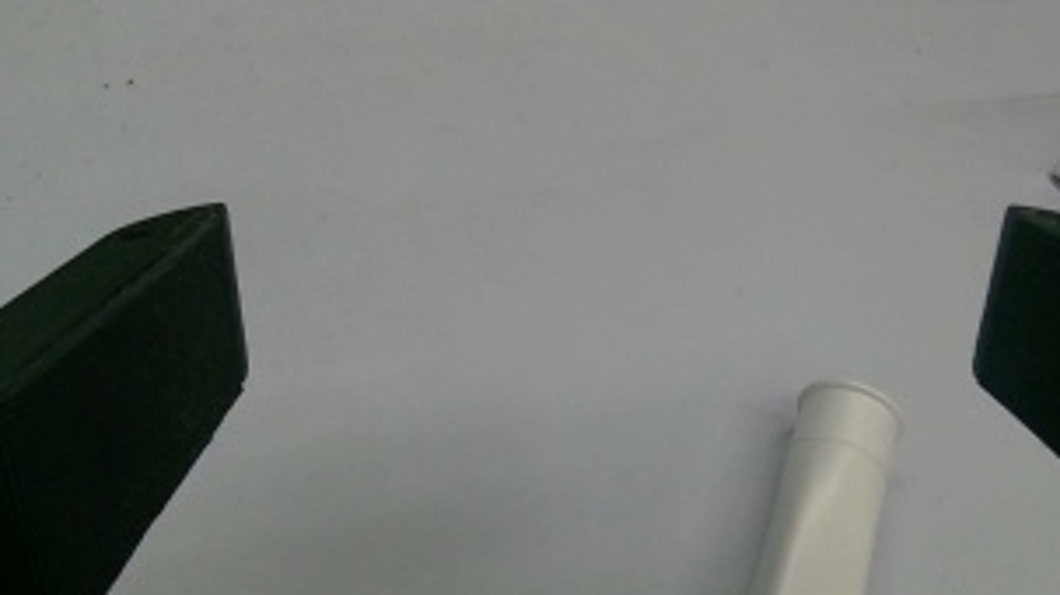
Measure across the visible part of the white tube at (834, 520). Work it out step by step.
True span ≈ 2.3 cm
Opposite edges: (774, 508), (877, 530)
Span in the image = √((877 - 774)² + (530 - 508)²) = 105 px
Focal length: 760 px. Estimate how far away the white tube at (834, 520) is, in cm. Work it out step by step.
Distance = focal length · true span / span in the image = 760 · 2.3 / 105 = 16.6 cm
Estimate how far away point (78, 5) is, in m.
0.301
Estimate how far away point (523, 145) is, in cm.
27.8
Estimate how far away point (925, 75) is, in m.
0.358
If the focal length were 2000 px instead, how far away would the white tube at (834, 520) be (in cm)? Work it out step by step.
Distance = focal length · true span / span in the image = 2000 · 2.3 / 105 = 43.8 cm
